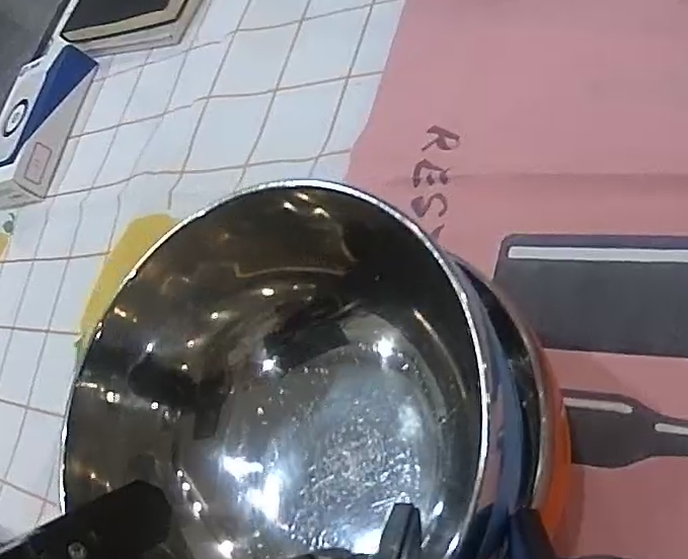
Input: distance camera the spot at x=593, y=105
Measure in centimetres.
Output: 28.3 centimetres
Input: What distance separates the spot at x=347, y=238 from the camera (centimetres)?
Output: 17.8 centimetres
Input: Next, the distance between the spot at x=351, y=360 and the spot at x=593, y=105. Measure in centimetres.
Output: 15.8 centimetres
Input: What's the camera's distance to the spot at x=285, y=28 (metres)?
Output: 0.420 metres
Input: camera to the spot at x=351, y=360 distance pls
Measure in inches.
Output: 7.6 inches
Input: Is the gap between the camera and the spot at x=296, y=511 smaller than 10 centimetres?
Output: no
